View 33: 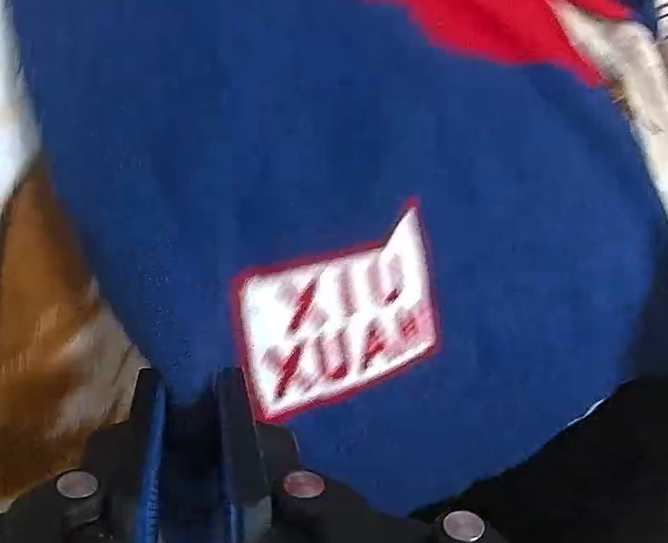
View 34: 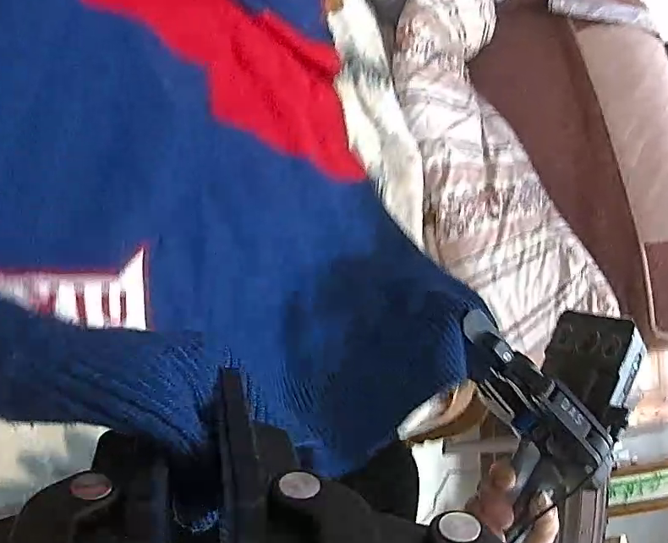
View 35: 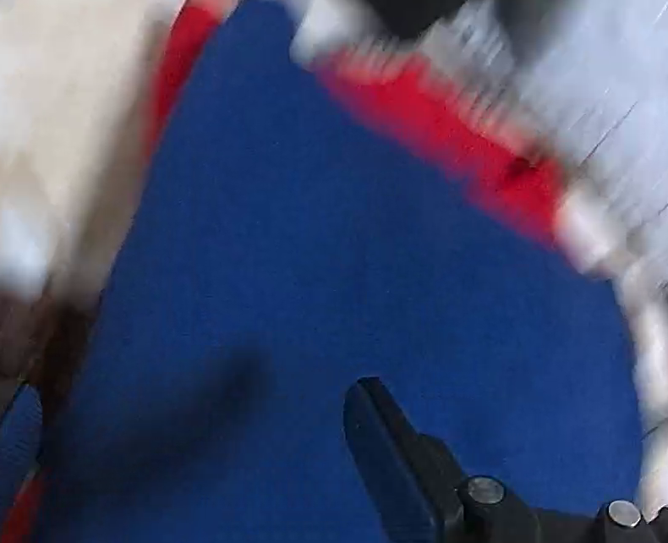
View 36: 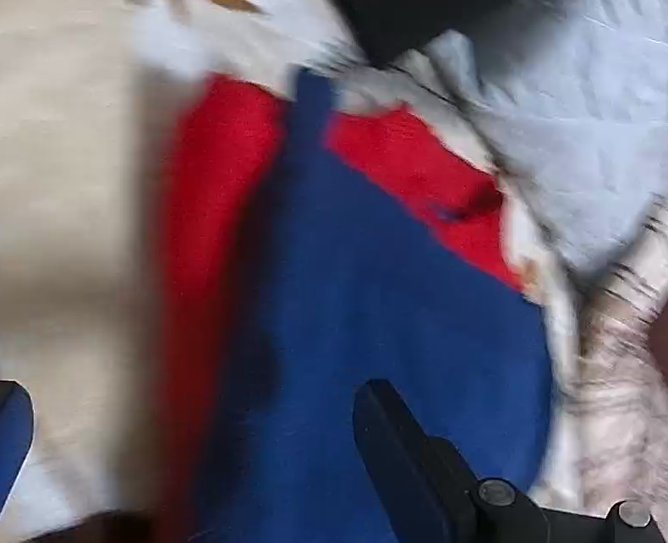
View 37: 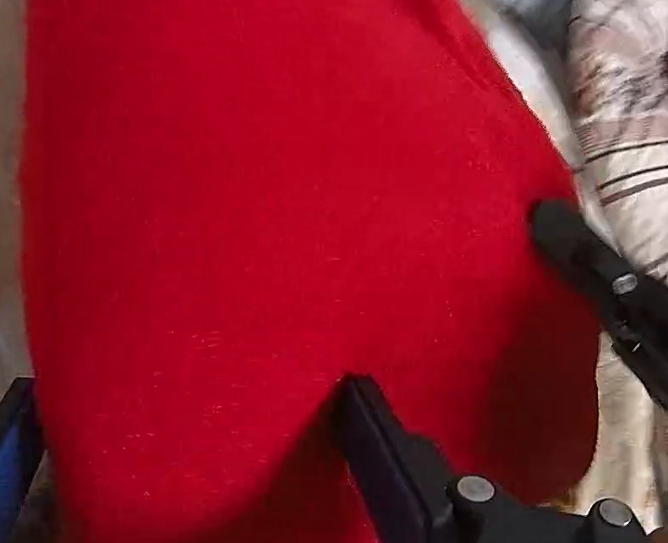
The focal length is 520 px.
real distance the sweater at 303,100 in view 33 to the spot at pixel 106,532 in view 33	0.14 metres
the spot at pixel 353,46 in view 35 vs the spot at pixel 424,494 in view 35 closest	the spot at pixel 424,494 in view 35
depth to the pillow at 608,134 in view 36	0.45 metres
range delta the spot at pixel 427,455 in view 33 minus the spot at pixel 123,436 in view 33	0.08 metres
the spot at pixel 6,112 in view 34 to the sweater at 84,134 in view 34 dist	0.03 metres
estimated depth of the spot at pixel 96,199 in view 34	0.17 metres
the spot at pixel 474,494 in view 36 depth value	0.08 metres
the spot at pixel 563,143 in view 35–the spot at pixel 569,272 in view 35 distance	0.17 metres
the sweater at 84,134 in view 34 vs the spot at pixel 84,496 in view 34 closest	the spot at pixel 84,496 in view 34
